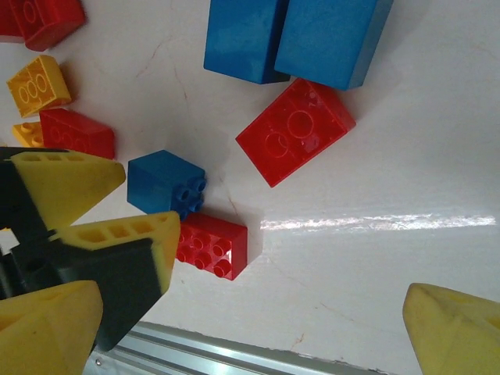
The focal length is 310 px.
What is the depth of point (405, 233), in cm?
15.3
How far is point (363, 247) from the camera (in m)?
0.167
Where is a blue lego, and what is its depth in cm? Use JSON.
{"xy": [244, 34], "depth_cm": 12.8}
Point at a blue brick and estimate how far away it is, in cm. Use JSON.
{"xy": [164, 183], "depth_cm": 18.4}
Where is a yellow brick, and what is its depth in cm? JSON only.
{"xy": [37, 87], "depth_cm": 23.8}
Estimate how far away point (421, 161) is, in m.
0.138
